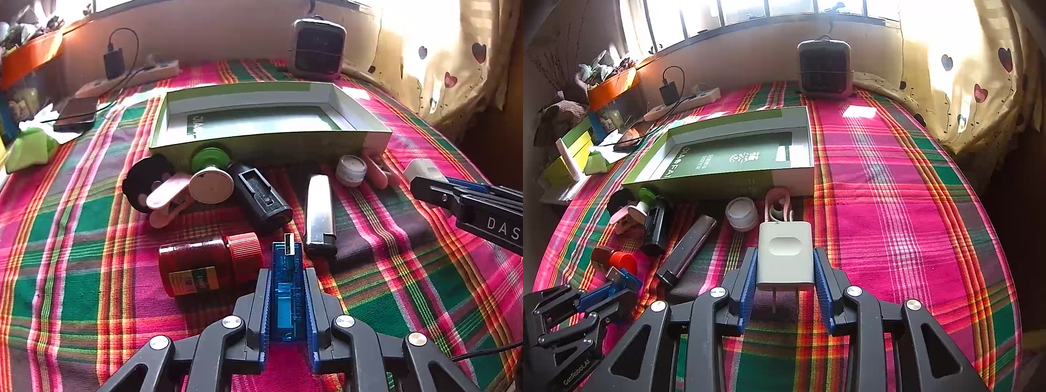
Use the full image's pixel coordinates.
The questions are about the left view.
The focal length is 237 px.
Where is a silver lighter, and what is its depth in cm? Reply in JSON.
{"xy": [319, 214], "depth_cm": 17.3}
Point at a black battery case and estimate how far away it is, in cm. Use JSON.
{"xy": [262, 198], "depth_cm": 16.3}
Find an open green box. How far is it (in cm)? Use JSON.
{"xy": [262, 118], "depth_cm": 27.8}
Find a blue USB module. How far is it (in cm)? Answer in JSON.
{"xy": [287, 292], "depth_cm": 10.7}
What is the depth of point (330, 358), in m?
0.064
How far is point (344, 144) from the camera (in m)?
0.224
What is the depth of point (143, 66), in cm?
39.2
